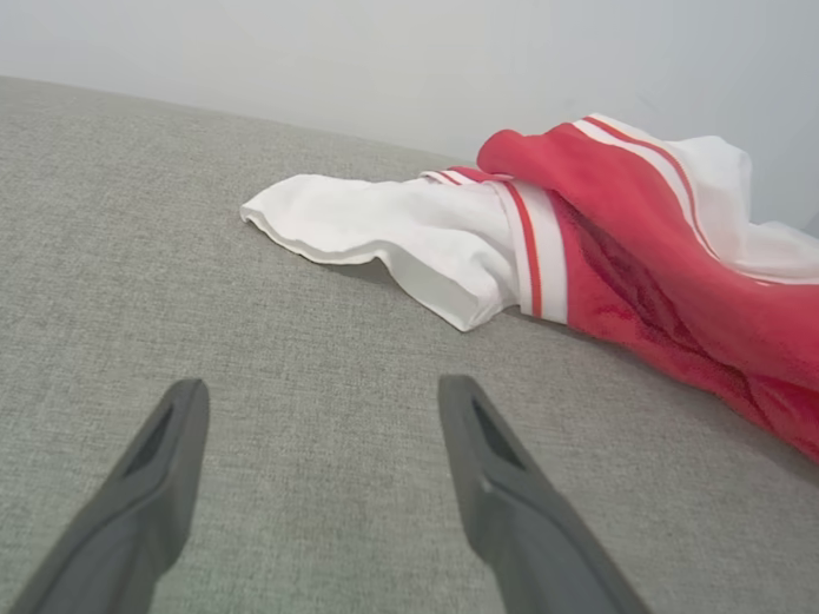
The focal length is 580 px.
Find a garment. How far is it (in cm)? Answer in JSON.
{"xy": [640, 279], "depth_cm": 22.6}
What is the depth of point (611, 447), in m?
0.202
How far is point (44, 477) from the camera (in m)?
0.164
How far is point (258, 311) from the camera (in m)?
0.227
